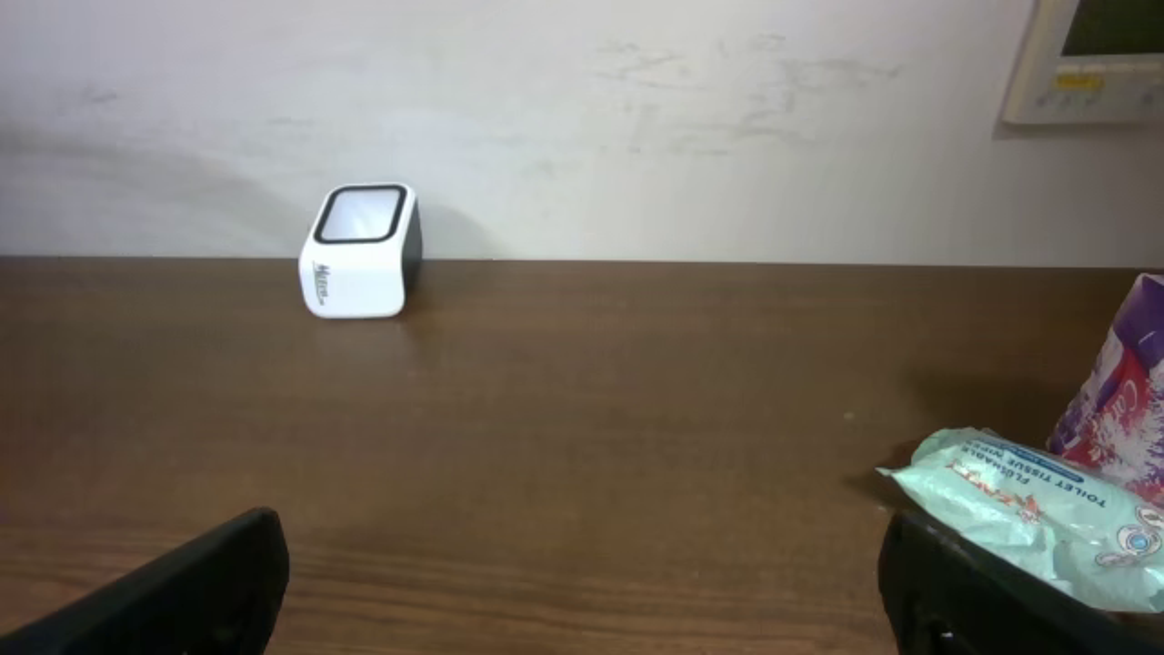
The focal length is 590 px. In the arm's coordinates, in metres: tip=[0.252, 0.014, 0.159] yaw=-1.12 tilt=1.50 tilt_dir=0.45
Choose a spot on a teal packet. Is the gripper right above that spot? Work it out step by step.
Teal packet: at (1061, 521)
Where the gripper would land: below the image
Error right in the image ≈ 0.222 m
Error up in the image ≈ 0.131 m
Image right, in the arm's axes = (cos(yaw), sin(yaw)) = (cos(-1.12), sin(-1.12)) = (0.436, -0.900)
Image up, in the arm's axes = (-sin(yaw), cos(yaw)) = (0.900, 0.436)
Move = error right × image right + error up × image up = 0.222 × (0.436, -0.900) + 0.131 × (0.900, 0.436) = (0.215, -0.143) m
New position = tip + move = (0.252, 0.014) + (0.215, -0.143) = (0.467, -0.129) m
Length of the move = √(0.215² + (-0.143)²) = 0.258 m
Lined up (within 0.02 m)? 0.258 ≥ 0.02, so no
